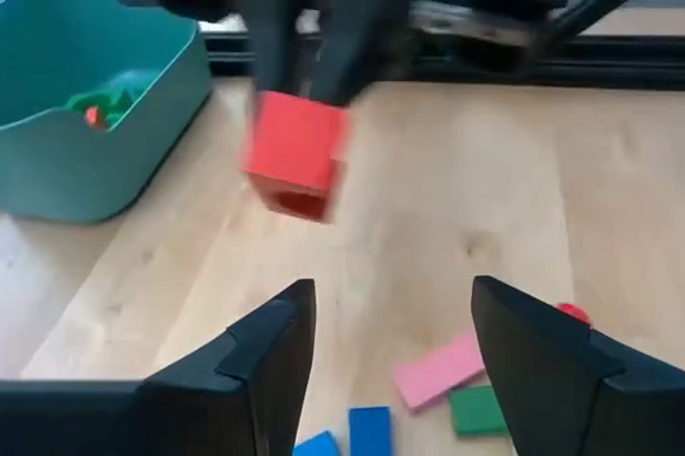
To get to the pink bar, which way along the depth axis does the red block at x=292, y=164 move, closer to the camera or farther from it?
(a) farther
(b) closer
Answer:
a
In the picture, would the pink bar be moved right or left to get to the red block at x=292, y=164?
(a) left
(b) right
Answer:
a
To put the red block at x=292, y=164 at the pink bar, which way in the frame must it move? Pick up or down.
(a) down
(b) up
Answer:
a
